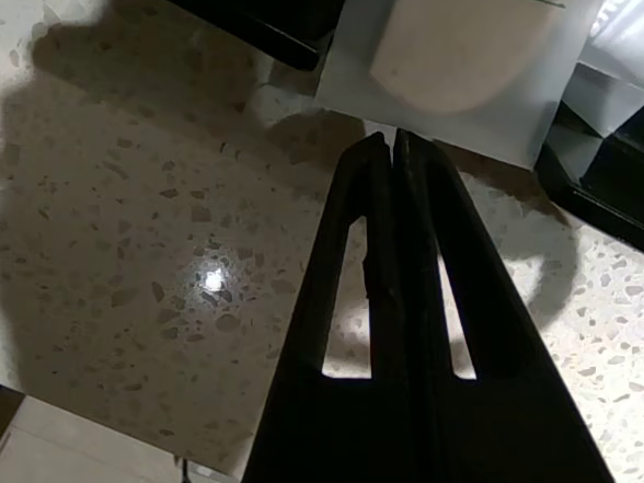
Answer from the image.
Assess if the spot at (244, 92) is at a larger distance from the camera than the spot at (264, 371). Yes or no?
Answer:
No.
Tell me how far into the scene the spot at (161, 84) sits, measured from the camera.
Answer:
15 centimetres.
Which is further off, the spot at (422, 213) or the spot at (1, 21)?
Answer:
The spot at (1, 21).
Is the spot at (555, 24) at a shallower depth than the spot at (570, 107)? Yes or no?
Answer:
Yes.
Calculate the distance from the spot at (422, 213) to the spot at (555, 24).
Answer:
4 centimetres.
